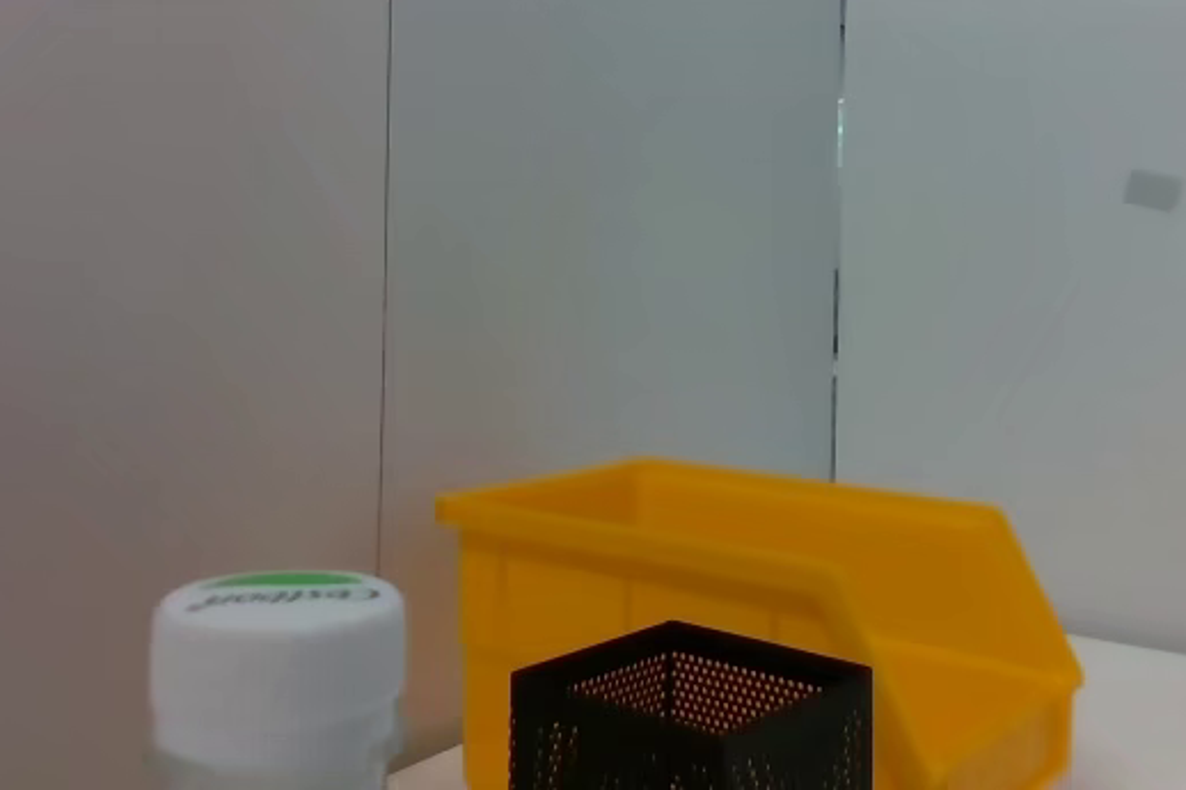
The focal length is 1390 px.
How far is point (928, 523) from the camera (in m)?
0.57
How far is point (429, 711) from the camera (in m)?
0.62
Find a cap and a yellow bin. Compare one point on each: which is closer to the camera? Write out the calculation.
Cap: at (275, 665), depth ≈ 17.3 cm
Yellow bin: at (907, 585), depth ≈ 57.7 cm
Comparison: 17.3 < 57.7
Closer: cap
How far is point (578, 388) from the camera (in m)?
0.70
